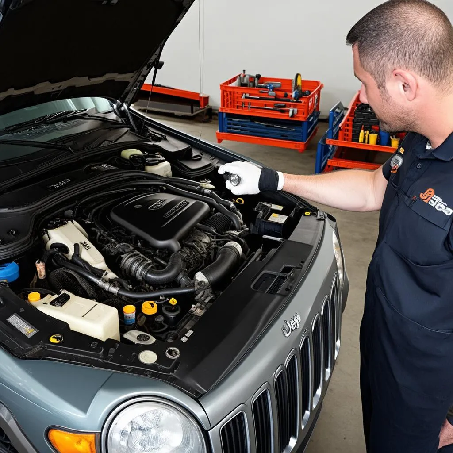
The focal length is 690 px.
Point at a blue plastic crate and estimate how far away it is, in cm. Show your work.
Location: (268, 127)
Edge pixels: (219, 124), (314, 129)
Size in pixels = sqrt((314 - 219)^2 + (129 - 124)^2) = 95 px
True size ≈ 59.3 cm
Depth = focal length * true size / size in pixels = 690 * 59.3 / 95 = 430.7 cm
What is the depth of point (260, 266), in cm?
198.6
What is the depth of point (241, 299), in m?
1.853
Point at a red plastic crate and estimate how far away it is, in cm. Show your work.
Location: (286, 86)
Edge pixels: (220, 97), (320, 99)
Size in pixels = sqrt((320 - 220)^2 + (99 - 97)^2) = 100 px
True size ≈ 61.4 cm
Depth = focal length * true size / size in pixels = 690 * 61.4 / 100 = 423.7 cm
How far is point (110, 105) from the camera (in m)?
2.729
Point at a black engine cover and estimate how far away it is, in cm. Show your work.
Location: (160, 218)
Edge pixels: (110, 216), (204, 218)
Size in pixels = sqrt((204 - 110)^2 + (218 - 216)^2) = 94 px
True size ≈ 28.7 cm
Depth = focal length * true size / size in pixels = 690 * 28.7 / 94 = 210.7 cm
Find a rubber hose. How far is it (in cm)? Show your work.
Location: (123, 291)
Edge pixels: (56, 262), (193, 291)
Size in pixels = sqrt((193 - 56)^2 + (291 - 262)^2) = 140 px
True size ≈ 38.2 cm
Depth = focal length * true size / size in pixels = 690 * 38.2 / 140 = 188.3 cm
